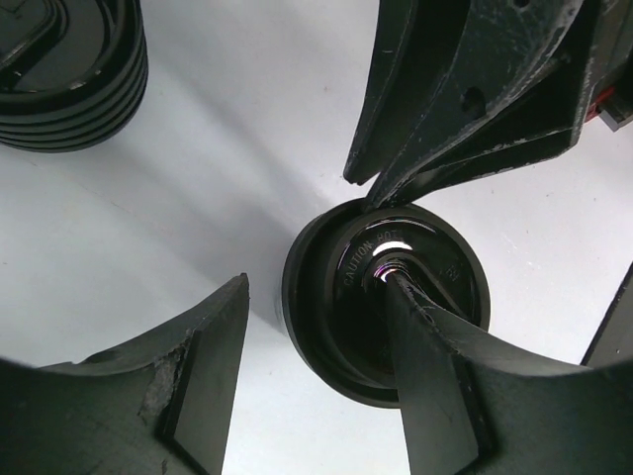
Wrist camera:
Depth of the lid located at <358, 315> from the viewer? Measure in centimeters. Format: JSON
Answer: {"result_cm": 15}
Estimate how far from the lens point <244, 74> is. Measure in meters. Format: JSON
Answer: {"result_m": 0.23}
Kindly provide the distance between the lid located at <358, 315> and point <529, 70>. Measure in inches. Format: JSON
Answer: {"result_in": 4}
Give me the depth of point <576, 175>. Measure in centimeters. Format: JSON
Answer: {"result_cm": 35}
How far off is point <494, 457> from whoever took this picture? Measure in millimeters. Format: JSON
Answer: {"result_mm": 64}
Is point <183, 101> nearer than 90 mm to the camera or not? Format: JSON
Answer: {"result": false}
